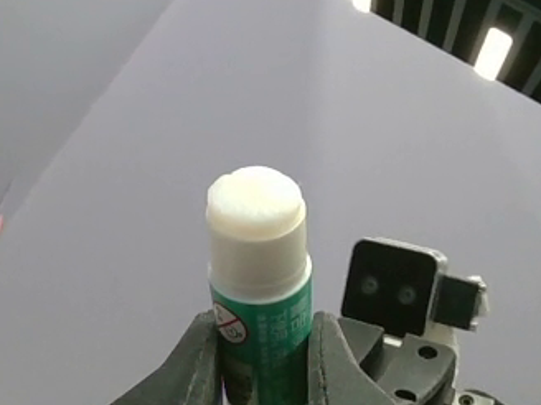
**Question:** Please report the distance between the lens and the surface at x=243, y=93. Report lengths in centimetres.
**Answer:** About 94.3 cm

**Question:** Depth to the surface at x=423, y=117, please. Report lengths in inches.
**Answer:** About 34.8 in

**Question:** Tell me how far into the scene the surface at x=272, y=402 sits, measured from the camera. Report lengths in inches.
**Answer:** About 5.5 in

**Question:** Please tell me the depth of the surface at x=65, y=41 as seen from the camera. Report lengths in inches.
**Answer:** About 34.6 in

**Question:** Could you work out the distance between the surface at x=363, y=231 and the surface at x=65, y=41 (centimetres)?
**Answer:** About 46.8 cm

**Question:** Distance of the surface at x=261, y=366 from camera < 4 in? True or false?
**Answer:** False

